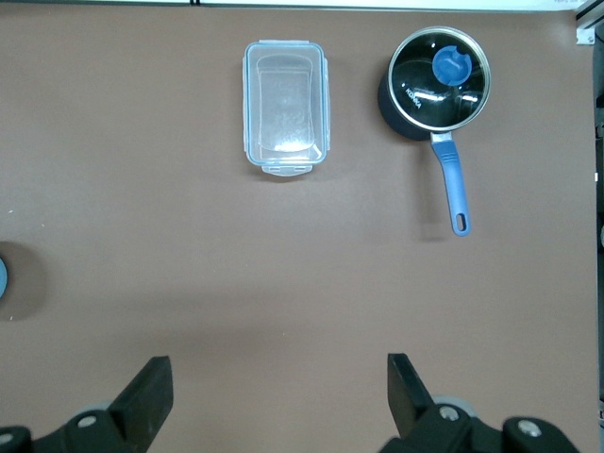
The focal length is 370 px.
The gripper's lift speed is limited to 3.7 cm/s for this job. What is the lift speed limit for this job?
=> The lift speed limit is 3.7 cm/s.
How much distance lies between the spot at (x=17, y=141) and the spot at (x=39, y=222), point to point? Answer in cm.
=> 14.6 cm
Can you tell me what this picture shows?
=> A brown tabletop seen from above holds a clear plastic container and a lidded saucepan, with black gripper parts at the bottom edge.
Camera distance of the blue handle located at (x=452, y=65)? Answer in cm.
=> 59.3 cm
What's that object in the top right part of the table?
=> A saucepan with a glass lid
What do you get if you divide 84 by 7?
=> 12
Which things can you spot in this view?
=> Saucepan with lid, clear container, black gripper parts, part of a blue object
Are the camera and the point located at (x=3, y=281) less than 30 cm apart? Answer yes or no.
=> no
